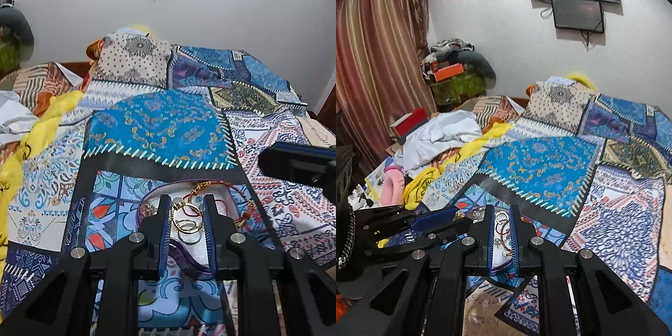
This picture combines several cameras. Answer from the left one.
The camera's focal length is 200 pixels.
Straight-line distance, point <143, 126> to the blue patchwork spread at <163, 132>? 3.2 centimeters.
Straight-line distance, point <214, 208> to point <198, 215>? 8.2 centimeters.
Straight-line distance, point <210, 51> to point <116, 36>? 43.2 centimeters.
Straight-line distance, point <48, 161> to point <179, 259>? 20.0 centimeters.
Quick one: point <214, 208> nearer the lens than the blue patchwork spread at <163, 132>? Yes.
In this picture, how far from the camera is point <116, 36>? 49.7 centimeters.
